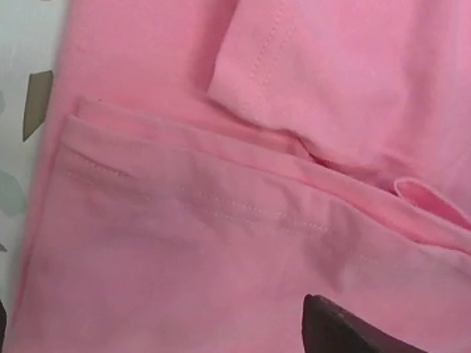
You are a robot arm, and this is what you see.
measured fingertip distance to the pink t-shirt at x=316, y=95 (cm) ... 12.4
